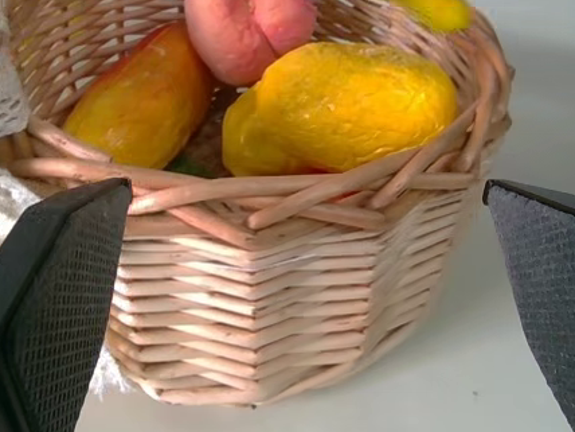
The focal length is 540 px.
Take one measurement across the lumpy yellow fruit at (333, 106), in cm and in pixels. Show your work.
Physical size ~ 8.8 cm
Edge pixels: (227, 110), (455, 103)
Size in the image = sqrt((455 - 227)**2 + (110 - 103)**2) = 228 px
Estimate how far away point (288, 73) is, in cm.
20.0
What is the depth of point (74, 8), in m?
0.254
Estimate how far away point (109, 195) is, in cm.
9.6
